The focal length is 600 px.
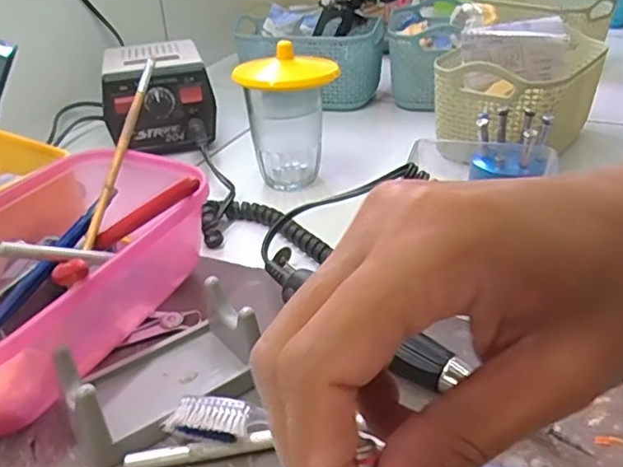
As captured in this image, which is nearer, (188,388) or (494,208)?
(494,208)

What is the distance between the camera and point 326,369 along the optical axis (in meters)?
0.128

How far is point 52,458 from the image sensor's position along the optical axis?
0.912 ft

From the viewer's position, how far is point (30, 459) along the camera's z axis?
277mm

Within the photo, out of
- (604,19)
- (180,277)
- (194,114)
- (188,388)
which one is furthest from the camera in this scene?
(604,19)

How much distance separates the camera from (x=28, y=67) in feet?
2.214

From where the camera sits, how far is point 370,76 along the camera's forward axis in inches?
26.13

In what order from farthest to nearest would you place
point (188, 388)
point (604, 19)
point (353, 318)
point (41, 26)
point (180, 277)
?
1. point (604, 19)
2. point (41, 26)
3. point (180, 277)
4. point (188, 388)
5. point (353, 318)

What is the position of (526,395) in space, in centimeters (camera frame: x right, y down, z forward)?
(5.1, 3.8, 14.1)

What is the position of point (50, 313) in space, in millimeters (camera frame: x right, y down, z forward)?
(-119, 36, 273)

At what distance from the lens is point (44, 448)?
0.928 feet

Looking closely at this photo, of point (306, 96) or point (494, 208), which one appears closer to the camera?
point (494, 208)

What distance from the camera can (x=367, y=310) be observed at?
0.426 ft

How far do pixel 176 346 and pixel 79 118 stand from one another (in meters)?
0.422

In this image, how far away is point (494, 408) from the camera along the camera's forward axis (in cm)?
14.2

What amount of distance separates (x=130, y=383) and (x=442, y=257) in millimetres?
228

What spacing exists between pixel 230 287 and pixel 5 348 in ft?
0.512

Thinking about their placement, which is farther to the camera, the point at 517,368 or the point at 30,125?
the point at 30,125

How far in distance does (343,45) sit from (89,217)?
36.4 centimetres

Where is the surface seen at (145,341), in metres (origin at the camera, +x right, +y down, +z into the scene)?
(-0.096, 0.062, 0.345)

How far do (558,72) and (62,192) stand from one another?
0.409 meters

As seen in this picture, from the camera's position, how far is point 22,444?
286 millimetres

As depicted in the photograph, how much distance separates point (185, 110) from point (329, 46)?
6.81 inches
